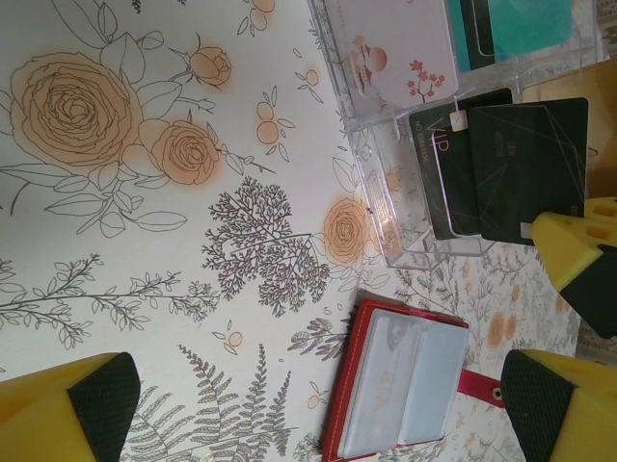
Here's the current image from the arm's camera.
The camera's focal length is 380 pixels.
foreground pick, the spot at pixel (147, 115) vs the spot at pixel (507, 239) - The spot at pixel (147, 115).
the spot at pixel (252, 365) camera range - 19 centimeters.
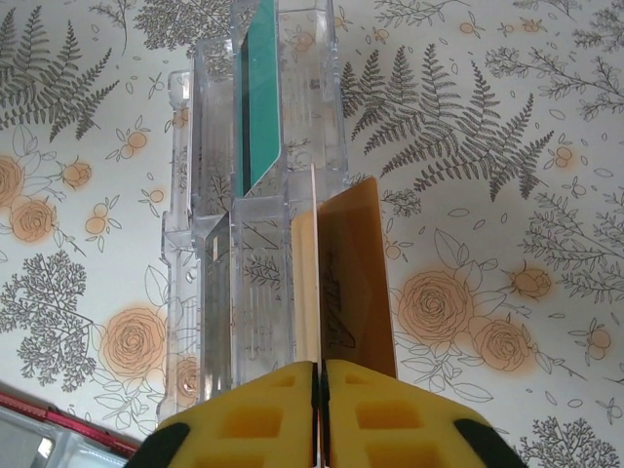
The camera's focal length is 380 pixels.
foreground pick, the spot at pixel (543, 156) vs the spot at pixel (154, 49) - The spot at pixel (543, 156).
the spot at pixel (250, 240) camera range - 15 centimeters.
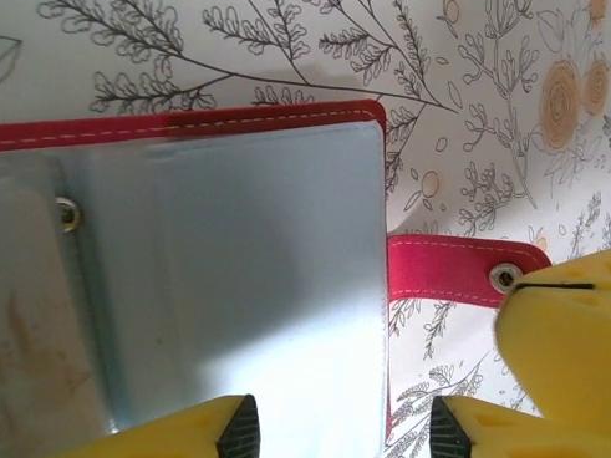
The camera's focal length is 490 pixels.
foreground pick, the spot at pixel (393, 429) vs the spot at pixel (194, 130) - The spot at pixel (194, 130).
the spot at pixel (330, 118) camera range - 12 centimeters.
